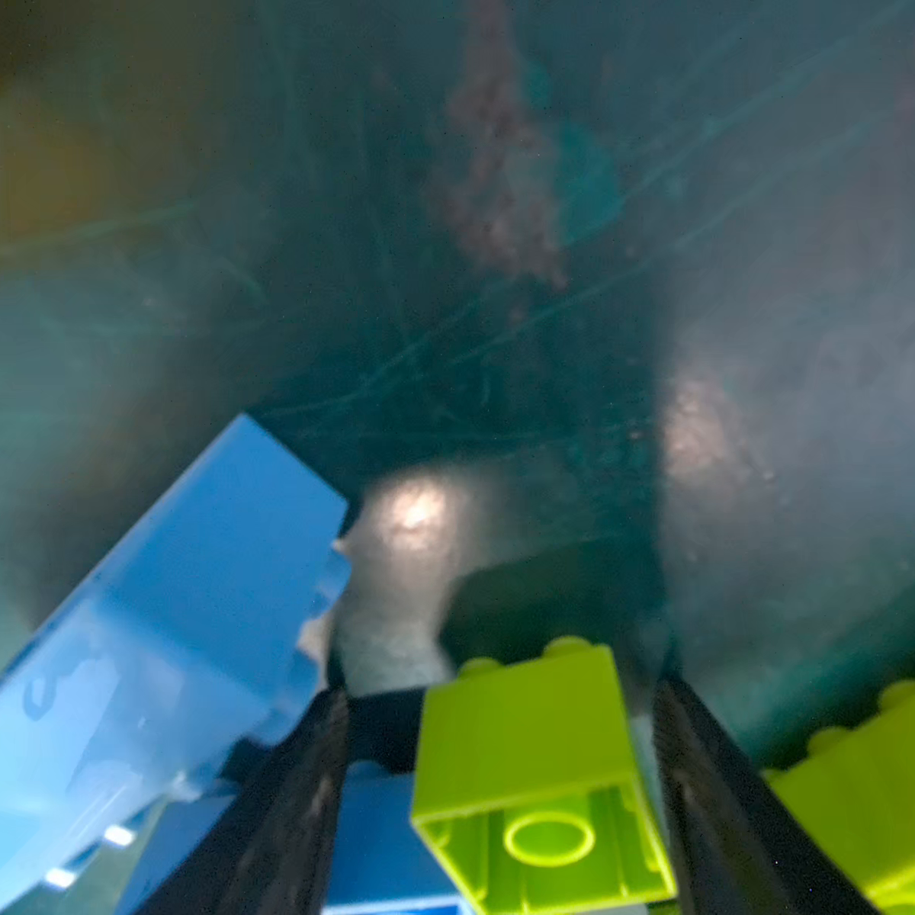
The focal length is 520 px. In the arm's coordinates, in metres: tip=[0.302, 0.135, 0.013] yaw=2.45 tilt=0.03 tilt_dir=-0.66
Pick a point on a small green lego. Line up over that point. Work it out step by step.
Small green lego: pixel (527, 736)
Spot straight below the gripper: (475, 718)
Gap right in the image ≈ 0.007 m
Gap up in the image ≈ 0.018 m (measured parallel to the ground, though from here the point appears below the landing spot)
Image right, in the arm's axes = (cos(yaw), sin(yaw)) = (cos(2.45), sin(2.45)) = (-0.770, 0.638)
Image up, in the arm's axes = (-sin(yaw), cos(yaw)) = (-0.638, -0.770)
Move = gap right × image right + gap up × image up = 0.007 × (-0.770, 0.638) + 0.018 × (-0.638, -0.770) = (-0.017, -0.009) m
Target = tip + move = (0.302, 0.135) + (-0.017, -0.009) = (0.285, 0.126) m
Distance to move = √((-0.017)² + (-0.009)²) = 0.019 m
Lined up already (within 0.02 m)? 0.019 < 0.02, so yes
